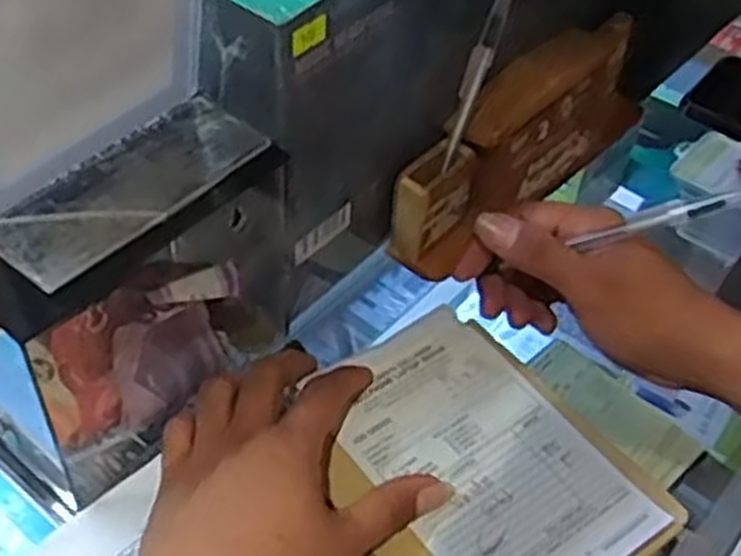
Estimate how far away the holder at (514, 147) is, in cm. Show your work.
Endpoints: (389, 244), (628, 49)
Real span ~ 19.5 cm
Apparent span = sqrt((628 - 389)**2 + (244 - 49)**2) = 308 px
Focal length ~ 920 px
Distance from the camera = focal length * real span / apparent span = 920 * 19.5 / 308 = 58.2 cm
